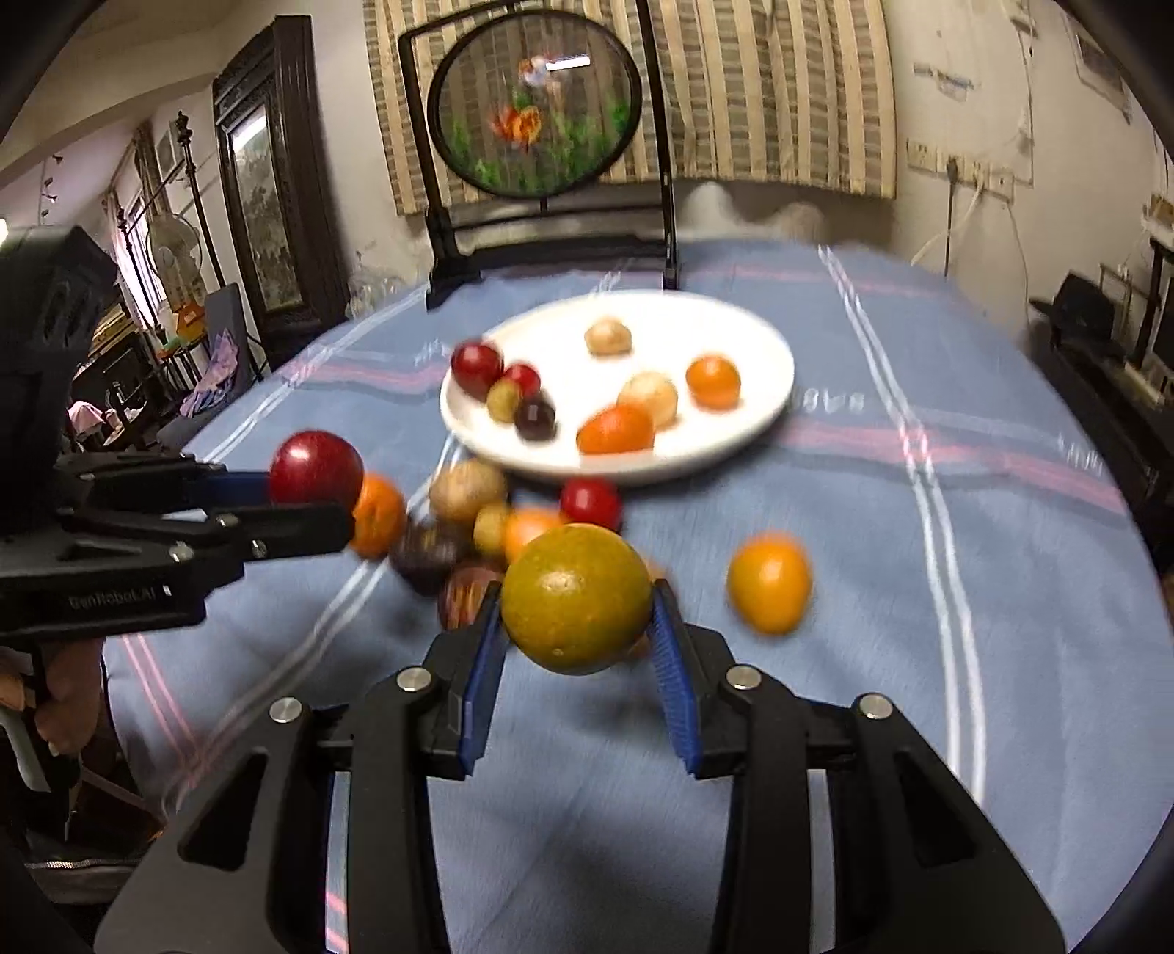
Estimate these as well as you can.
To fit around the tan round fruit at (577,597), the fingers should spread 3.4 centimetres.
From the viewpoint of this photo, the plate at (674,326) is 38.4 centimetres away.
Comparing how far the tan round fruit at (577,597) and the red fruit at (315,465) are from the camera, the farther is the red fruit.
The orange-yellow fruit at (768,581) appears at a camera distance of 16.5 centimetres.
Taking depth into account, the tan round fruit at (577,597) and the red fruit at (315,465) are 10.3 centimetres apart.
